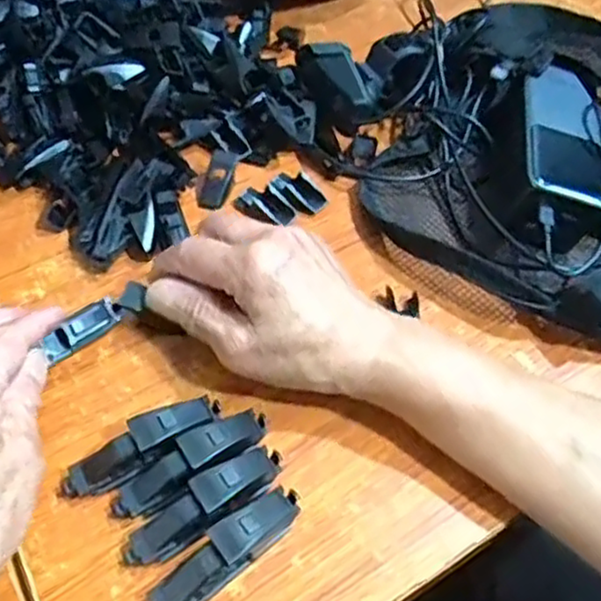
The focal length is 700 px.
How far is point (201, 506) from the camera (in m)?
0.314
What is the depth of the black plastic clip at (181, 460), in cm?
33.6
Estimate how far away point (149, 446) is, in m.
0.330
